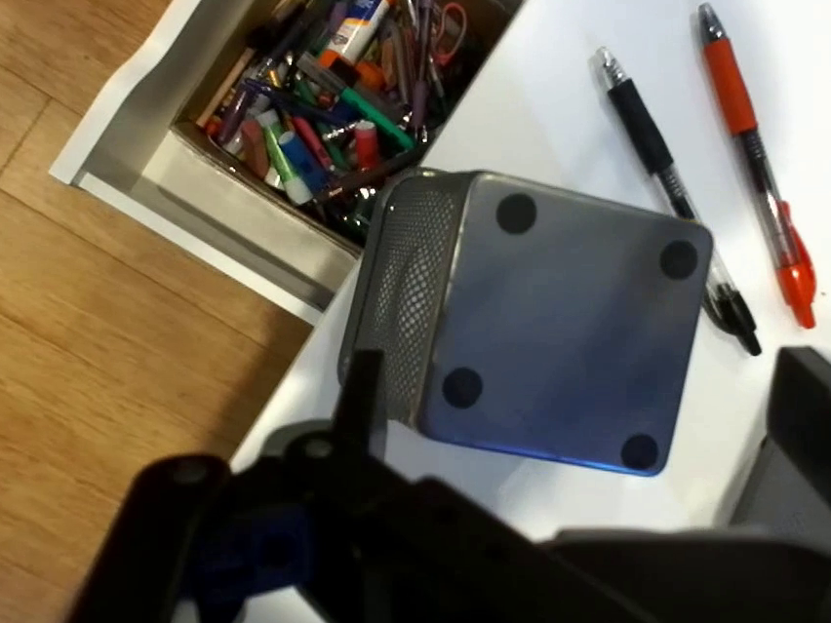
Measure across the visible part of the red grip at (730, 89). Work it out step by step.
Real size ≈ 3.8 cm
Edges: (715, 42), (744, 131)
Size in the image = √((744 - 715)² + (131 - 42)²) = 94 px
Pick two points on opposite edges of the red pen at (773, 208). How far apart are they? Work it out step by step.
Real size ≈ 14.5 cm
Edges: (705, 3), (813, 326)
Size in the image = √((813 - 705)² + (326 - 3)²) = 341 px
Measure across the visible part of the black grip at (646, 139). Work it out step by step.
Real size ≈ 3.9 cm
Edges: (619, 85), (662, 170)
Size in the image = √((662 - 619)² + (170 - 85)²) = 95 px
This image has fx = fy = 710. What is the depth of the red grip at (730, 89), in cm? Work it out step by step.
Depth = focal length · real size / size in the image = 710 · 3.8 / 94 = 28.7 cm
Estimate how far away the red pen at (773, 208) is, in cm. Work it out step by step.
Depth = focal length · real size / size in the image = 710 · 14.5 / 341 = 30.2 cm
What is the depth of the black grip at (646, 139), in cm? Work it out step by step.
Depth = focal length · real size / size in the image = 710 · 3.9 / 95 = 29.1 cm
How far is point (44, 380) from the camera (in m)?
1.010
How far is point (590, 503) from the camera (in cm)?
30.2
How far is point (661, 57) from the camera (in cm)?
29.9
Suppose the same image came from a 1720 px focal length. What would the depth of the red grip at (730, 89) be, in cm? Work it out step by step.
Depth = focal length · real size / size in the image = 1720 · 3.8 / 94 = 69.5 cm
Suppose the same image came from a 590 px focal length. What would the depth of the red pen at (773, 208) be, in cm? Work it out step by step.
Depth = focal length · real size / size in the image = 590 · 14.5 / 341 = 25.1 cm
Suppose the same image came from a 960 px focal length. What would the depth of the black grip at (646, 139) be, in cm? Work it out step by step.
Depth = focal length · real size / size in the image = 960 · 3.9 / 95 = 39.4 cm
